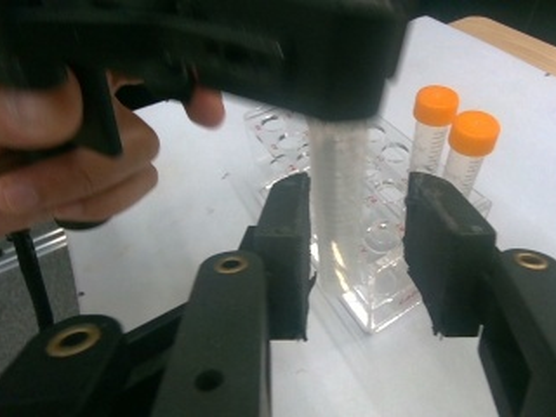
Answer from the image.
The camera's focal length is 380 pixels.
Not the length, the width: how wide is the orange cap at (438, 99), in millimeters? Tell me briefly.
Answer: The physical width of the orange cap at (438, 99) comes out to 20 millimeters.
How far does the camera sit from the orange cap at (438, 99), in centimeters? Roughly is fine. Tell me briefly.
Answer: The z-distance from the camera to the orange cap at (438, 99) is 18 centimeters.
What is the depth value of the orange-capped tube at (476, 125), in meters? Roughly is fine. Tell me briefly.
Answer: The orange-capped tube at (476, 125) appears at a camera distance of 0.17 meters.
